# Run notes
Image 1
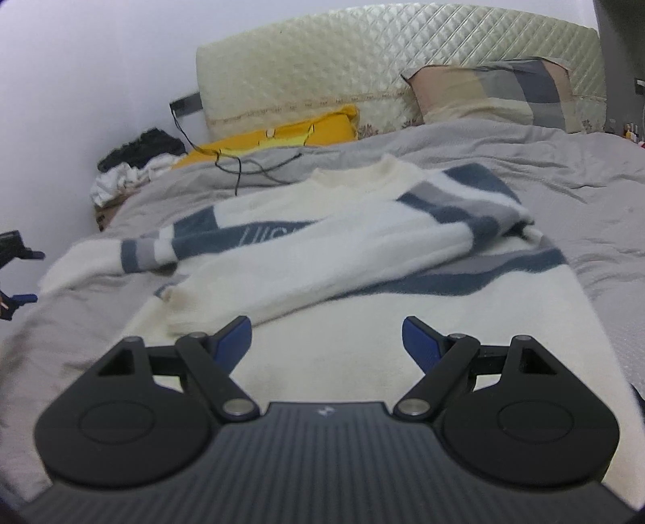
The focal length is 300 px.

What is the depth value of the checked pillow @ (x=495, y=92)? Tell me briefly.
About 76.8 centimeters.
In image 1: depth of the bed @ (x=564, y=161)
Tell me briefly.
Maybe 51.9 centimeters.
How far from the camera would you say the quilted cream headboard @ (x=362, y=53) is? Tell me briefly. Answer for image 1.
Depth: 89.5 centimeters.
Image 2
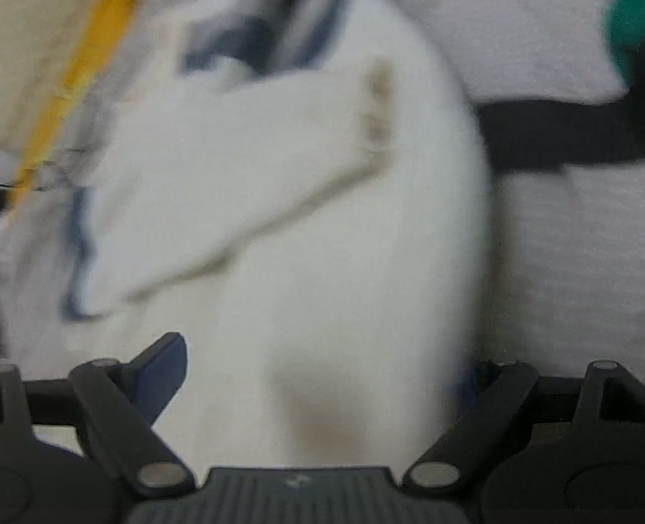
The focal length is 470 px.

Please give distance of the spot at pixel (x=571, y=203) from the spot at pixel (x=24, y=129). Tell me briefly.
Roughly 130.4 centimeters.
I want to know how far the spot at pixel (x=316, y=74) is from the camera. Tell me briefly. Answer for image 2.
It's about 25.5 centimeters away.
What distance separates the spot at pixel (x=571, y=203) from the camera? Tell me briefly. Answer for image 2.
It's roughly 14.7 centimeters from the lens.
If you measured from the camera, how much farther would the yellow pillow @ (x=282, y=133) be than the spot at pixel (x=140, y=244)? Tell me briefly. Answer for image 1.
Just about 50.1 centimeters.
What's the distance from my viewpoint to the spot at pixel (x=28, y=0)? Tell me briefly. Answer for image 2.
It's roughly 81.6 centimeters from the lens.
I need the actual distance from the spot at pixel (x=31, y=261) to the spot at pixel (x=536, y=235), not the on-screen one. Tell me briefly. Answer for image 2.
My estimate is 86.4 centimeters.
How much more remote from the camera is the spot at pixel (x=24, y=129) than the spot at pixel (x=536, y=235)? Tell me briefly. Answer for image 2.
Around 87.6 centimeters deeper.
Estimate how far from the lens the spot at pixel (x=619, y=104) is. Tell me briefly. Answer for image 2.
The spot at pixel (x=619, y=104) sits about 13.6 centimeters away.
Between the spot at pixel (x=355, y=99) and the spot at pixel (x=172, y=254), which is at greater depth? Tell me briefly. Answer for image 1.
That would be the spot at pixel (x=355, y=99).
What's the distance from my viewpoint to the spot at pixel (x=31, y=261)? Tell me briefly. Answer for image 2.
It's roughly 75.2 centimeters from the lens.
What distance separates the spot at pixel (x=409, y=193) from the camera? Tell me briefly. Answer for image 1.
The depth is 40.4 centimeters.
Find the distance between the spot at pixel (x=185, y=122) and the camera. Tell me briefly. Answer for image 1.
Maybe 115.9 centimeters.
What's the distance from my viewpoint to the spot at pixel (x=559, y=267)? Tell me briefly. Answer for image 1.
Estimated at 22.9 centimeters.
